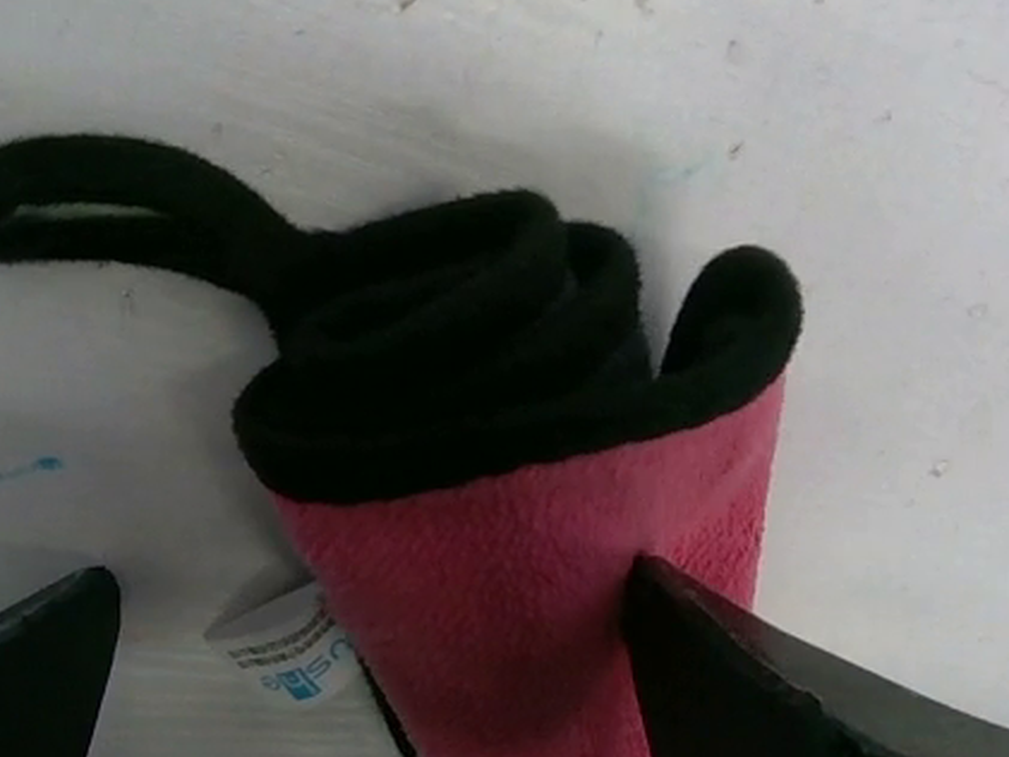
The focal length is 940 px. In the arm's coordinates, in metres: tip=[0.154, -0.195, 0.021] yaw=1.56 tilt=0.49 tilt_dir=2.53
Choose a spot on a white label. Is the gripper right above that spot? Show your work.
White label: at (284, 640)
Going straight down, the gripper lands at: (366, 573)
Error right in the picture ≈ -0.013 m
Error up in the picture ≈ -0.020 m
Picture right, in the arm's axes = (cos(yaw), sin(yaw)) = (cos(1.56), sin(1.56)) = (0.011, 1.000)
Picture up, in the arm's axes = (-sin(yaw), cos(yaw)) = (-1.000, 0.011)
Move = error right * picture right + error up * picture up = -0.013 * (0.011, 1.000) + (-0.020) * (-1.000, 0.011) = (0.020, -0.013) m
Target = tip + move = (0.154, -0.195) + (0.020, -0.013) = (0.174, -0.208) m
Distance to move = sqrt(0.020^2 + (-0.013)^2) = 0.024 m
Lined up (within 0.02 m)? 0.024 >= 0.02, so no
